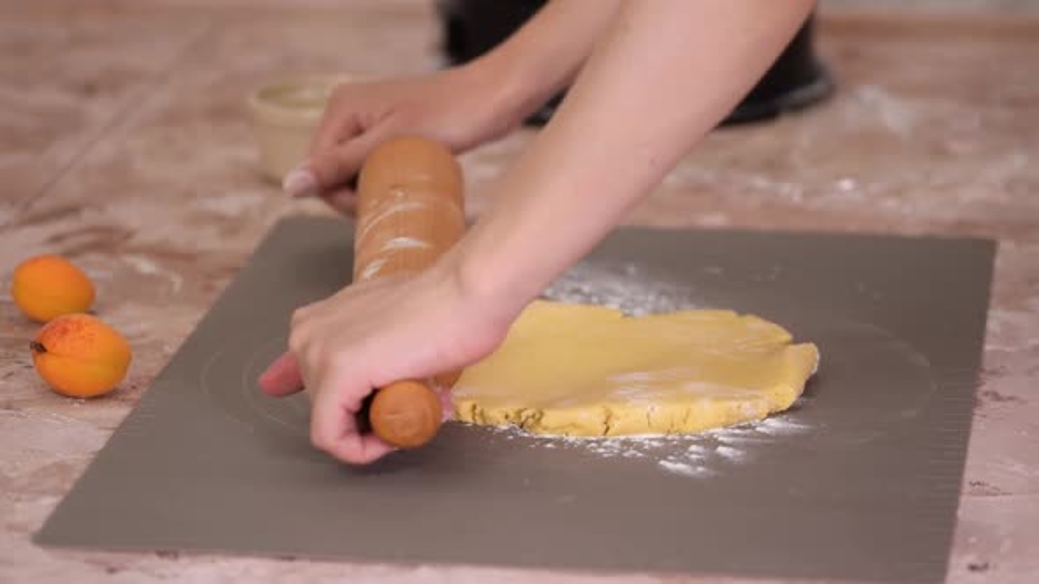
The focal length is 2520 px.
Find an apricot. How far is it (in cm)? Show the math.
Position in the image: (80, 356)
Edge pixels: (30, 345), (127, 366)
Apparent size = sqrt((127 - 30)**2 + (366 - 345)**2) = 99 px
Actual size ~ 4.9 cm
Depth = focal length * actual size / apparent size = 2520 * 4.9 / 99 = 124.7 cm
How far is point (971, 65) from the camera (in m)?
1.893
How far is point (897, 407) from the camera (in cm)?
122.3
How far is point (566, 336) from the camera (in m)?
1.278
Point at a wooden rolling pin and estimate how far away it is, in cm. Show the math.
Position in the image: (407, 247)
Edge pixels: (404, 447), (407, 138)
Apparent size = sqrt((407 - 404)**2 + (447 - 138)**2) = 309 px
Actual size ~ 15.6 cm
Depth = focal length * actual size / apparent size = 2520 * 15.6 / 309 = 127.2 cm
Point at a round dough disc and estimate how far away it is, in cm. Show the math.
Position in the image: (633, 372)
Edge pixels: (456, 386), (816, 365)
Apparent size = sqrt((816 - 456)**2 + (386 - 365)**2) = 361 px
Actual size ~ 17.6 cm
Depth = focal length * actual size / apparent size = 2520 * 17.6 / 361 = 122.9 cm
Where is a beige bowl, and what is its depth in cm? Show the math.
Position in the image: (287, 120)
Edge pixels: (263, 171), (312, 76)
Apparent size = sqrt((312 - 263)**2 + (171 - 76)**2) = 107 px
Actual size ~ 6.7 cm
Depth = focal length * actual size / apparent size = 2520 * 6.7 / 107 = 157.8 cm
